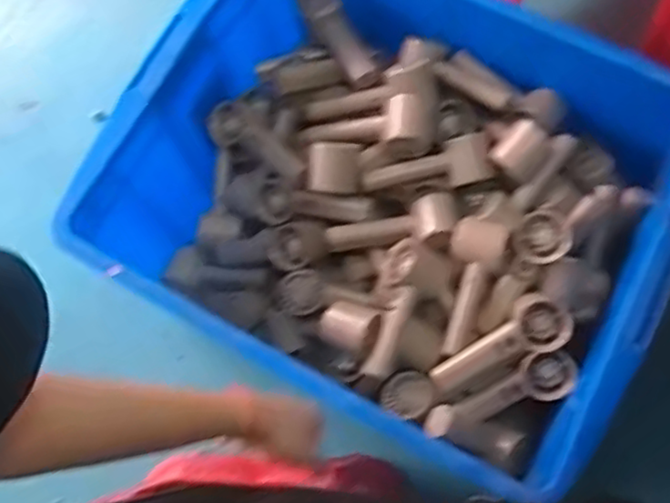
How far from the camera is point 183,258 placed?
989 mm

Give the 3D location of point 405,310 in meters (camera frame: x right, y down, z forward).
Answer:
(0.080, 0.066, 0.769)

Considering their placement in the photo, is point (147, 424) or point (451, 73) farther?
point (451, 73)

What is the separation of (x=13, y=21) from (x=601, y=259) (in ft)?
3.395

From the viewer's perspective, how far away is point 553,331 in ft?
2.372

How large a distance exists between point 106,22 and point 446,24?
1.995 ft

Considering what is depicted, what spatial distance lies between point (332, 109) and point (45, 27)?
2.020ft

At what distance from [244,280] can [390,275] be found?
0.226m

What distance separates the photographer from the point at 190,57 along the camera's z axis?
0.796 meters

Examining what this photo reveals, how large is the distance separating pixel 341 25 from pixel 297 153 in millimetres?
178

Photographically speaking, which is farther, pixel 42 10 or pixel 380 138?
pixel 42 10

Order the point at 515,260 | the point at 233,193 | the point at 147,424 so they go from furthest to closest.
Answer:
the point at 233,193, the point at 515,260, the point at 147,424

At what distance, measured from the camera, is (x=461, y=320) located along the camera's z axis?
771 millimetres

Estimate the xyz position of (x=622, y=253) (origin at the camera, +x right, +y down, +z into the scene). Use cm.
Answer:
(34.8, 0.2, 80.7)

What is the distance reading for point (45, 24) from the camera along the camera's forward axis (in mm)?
1206

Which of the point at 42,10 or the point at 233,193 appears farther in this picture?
the point at 42,10

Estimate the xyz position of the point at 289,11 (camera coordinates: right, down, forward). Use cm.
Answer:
(-5.9, -31.7, 91.3)

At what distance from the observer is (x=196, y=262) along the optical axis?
3.159ft

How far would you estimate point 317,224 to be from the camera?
86.9 centimetres

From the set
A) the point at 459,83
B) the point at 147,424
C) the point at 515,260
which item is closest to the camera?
the point at 147,424

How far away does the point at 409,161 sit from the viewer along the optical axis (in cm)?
82.1

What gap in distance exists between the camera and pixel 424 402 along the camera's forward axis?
0.763 metres

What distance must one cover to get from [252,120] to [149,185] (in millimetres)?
157
